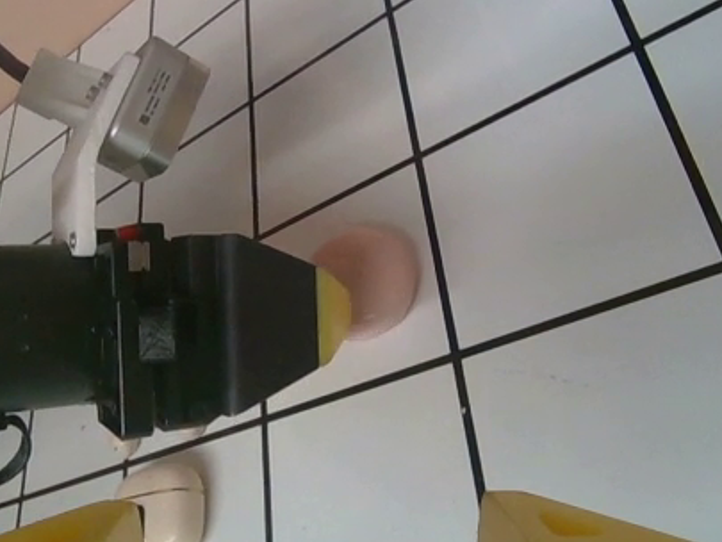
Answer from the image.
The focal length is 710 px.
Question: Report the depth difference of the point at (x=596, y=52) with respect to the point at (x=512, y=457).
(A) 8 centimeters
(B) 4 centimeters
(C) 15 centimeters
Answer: (B) 4 centimeters

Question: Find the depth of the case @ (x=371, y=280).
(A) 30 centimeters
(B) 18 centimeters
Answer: (A) 30 centimeters

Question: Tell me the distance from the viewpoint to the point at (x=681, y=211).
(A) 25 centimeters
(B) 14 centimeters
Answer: (A) 25 centimeters

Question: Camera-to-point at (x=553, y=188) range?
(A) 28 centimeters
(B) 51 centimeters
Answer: (A) 28 centimeters

